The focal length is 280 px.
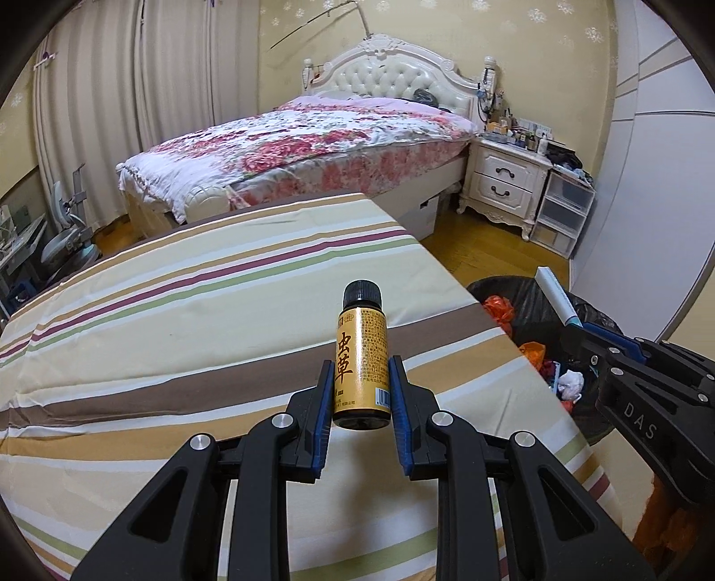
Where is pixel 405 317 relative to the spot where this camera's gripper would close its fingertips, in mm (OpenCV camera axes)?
(34, -22, 75)

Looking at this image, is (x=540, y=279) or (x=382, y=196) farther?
(x=382, y=196)

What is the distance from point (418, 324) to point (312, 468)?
5.93 inches

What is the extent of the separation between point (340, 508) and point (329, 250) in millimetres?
221

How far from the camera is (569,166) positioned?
1145 mm

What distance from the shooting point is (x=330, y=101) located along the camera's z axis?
1745mm

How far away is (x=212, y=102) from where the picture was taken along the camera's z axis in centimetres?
193.1

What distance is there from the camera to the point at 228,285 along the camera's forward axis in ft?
0.76

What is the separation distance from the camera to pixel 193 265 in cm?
25.4

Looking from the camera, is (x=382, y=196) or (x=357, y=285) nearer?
(x=357, y=285)

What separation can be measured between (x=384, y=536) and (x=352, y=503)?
2.5 centimetres

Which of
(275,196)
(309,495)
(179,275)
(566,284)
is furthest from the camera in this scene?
(566,284)

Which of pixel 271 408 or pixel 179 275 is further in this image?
pixel 179 275

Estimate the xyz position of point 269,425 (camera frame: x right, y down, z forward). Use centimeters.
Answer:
(-2.7, 3.7, 7.3)

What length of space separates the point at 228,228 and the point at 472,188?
5.507 feet

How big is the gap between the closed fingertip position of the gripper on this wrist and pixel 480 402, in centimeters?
8.4

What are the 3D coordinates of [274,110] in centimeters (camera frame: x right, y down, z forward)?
(-78.4, -171.1, 194.3)

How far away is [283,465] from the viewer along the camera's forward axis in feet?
0.20

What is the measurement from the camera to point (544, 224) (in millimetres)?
1443

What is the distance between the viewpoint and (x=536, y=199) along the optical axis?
1.35 metres

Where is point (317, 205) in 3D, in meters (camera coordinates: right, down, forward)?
(-0.059, -0.127, 0.349)

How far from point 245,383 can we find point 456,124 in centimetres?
158.5

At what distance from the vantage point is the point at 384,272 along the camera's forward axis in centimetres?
24.4

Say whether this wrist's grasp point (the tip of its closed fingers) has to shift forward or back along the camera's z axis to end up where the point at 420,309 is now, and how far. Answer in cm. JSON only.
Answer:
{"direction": "forward", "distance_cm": 8.1}

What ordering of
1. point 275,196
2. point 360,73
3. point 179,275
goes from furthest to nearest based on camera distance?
point 360,73 > point 275,196 > point 179,275

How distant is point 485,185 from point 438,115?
0.53m

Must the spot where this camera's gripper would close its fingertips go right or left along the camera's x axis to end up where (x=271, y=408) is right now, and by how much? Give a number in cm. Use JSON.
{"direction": "left", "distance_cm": 5.4}
